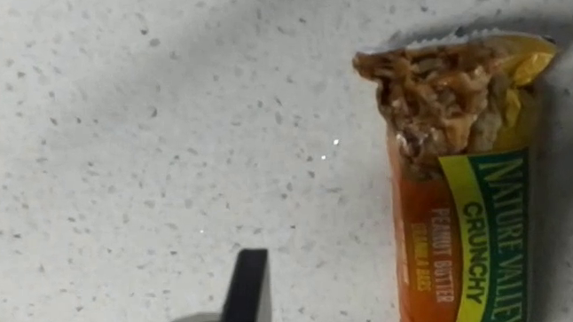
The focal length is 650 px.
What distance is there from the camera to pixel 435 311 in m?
0.198

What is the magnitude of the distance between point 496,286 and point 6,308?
0.197 m

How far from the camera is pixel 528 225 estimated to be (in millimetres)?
182

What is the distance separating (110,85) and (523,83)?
0.129 m

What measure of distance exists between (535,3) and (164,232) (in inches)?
5.75

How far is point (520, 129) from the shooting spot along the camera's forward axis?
0.170 meters

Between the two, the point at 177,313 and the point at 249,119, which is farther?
the point at 177,313

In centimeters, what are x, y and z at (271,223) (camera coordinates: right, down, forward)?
(-0.5, 2.2, 22.7)

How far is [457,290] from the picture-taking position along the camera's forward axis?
0.631 feet

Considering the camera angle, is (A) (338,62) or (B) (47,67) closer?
(A) (338,62)

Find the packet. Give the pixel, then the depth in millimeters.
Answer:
(462,239), 184 millimeters

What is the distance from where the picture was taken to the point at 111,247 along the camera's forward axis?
9.69 inches

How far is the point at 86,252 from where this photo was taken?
0.249m

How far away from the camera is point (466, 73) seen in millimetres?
172

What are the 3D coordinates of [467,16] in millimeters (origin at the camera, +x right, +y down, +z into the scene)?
(51, -41, 184)

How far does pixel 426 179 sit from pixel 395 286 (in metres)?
0.065

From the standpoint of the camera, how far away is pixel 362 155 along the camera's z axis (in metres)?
0.209

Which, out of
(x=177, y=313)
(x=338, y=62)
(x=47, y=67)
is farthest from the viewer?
(x=177, y=313)
